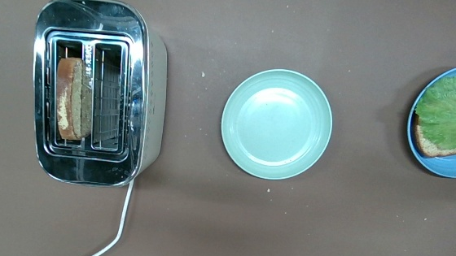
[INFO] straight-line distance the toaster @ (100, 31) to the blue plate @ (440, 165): 622 mm
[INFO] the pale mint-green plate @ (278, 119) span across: 197 mm
